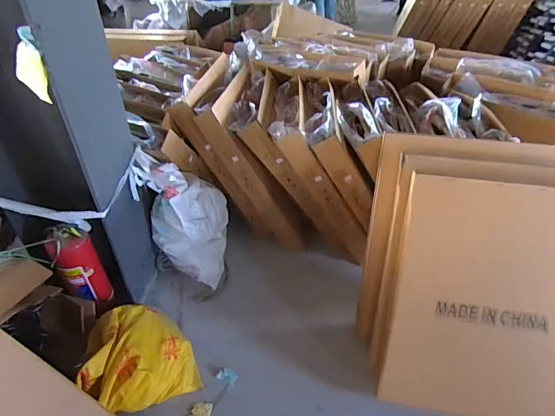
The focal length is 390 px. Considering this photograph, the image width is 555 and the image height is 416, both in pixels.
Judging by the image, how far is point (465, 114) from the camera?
1.74 meters

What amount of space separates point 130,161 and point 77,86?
1.311 ft

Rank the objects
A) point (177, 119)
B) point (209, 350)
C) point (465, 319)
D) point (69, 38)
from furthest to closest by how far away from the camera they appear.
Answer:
point (177, 119), point (209, 350), point (465, 319), point (69, 38)

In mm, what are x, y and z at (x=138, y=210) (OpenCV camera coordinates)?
(-601, 13, 1670)

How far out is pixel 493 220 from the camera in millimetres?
1216

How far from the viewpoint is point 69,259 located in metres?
1.44

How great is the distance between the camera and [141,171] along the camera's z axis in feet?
5.25

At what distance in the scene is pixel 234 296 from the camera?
1.87 metres

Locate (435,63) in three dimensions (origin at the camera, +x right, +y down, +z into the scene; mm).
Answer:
(869, -791, 2192)

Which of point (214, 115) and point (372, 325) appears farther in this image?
point (214, 115)

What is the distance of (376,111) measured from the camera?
1.67m

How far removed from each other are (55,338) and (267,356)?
0.84m

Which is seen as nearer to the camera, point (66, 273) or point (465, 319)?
point (465, 319)

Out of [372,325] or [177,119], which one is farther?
[177,119]

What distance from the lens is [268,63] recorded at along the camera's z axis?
2118mm

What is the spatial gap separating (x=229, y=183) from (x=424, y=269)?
1.06 m

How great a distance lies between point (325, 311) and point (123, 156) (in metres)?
1.09

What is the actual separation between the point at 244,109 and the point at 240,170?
28.6 centimetres

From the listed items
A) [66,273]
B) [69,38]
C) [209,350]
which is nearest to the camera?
[69,38]

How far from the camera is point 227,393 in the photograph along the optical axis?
1.48m

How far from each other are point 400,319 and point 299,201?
770 millimetres

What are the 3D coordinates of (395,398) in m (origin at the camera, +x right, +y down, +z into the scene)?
(0.423, 0.690, 1.380)

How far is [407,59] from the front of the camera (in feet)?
7.28
